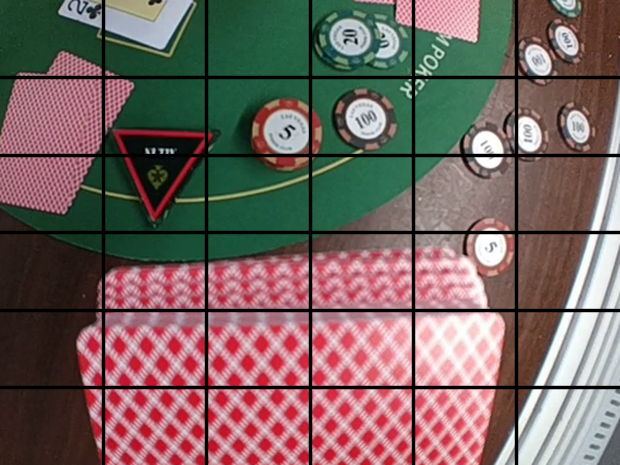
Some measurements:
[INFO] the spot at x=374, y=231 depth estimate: 27cm
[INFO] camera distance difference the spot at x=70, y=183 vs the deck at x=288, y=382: 18cm
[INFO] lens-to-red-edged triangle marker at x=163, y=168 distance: 23cm
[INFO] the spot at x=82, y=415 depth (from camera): 24cm
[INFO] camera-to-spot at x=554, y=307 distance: 29cm
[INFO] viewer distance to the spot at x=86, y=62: 24cm
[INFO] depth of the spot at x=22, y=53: 23cm
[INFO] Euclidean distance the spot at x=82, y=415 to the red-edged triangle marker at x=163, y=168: 17cm
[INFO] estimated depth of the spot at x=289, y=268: 6cm
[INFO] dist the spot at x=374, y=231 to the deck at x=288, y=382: 22cm
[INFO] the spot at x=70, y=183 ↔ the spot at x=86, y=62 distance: 8cm
